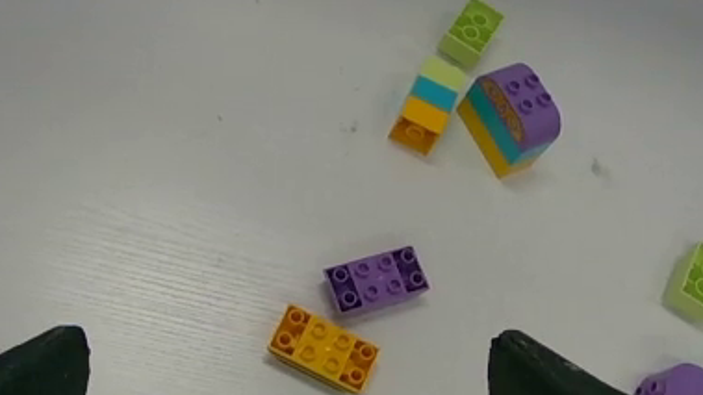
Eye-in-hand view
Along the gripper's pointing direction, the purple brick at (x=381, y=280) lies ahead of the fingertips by 20 cm.
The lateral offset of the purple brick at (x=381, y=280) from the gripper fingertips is 5 cm right.
